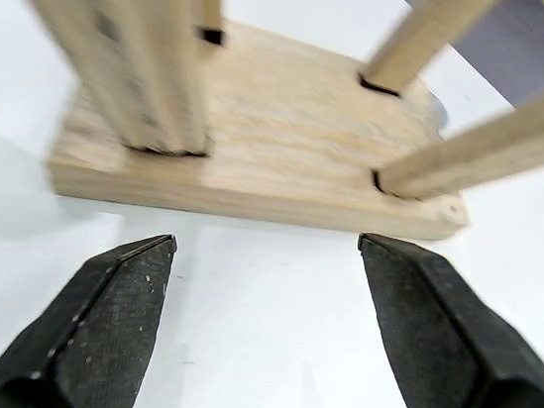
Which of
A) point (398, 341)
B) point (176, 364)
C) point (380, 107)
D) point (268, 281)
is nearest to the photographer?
point (398, 341)

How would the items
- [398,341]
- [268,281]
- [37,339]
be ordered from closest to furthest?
[37,339] → [398,341] → [268,281]

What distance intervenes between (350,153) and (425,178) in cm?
4.7

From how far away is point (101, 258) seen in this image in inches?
2.83

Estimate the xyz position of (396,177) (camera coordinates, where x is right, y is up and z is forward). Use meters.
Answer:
(0.072, 0.015, 0.175)

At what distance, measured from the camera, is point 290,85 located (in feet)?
0.656

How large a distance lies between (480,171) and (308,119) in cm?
9.6

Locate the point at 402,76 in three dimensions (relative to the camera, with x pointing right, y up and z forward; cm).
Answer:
(9.3, 9.0, 22.2)

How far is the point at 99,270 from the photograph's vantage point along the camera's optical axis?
6.7 centimetres

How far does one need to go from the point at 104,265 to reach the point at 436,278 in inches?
2.92

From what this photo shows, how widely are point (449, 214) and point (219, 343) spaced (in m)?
0.162

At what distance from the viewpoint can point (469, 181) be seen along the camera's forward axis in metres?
0.158

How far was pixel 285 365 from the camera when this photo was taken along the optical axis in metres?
0.147

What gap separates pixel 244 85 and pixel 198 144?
0.062m

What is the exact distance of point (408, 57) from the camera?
209 millimetres

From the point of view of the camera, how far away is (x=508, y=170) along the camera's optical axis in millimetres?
144

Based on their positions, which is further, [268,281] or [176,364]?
[268,281]

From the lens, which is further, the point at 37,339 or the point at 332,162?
the point at 332,162

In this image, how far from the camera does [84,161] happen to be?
0.441ft

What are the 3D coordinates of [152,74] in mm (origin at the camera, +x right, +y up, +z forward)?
(-39, 42, 101)

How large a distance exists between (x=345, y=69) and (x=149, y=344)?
222 millimetres

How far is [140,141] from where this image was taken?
0.137 m

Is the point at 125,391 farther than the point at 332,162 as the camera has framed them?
No
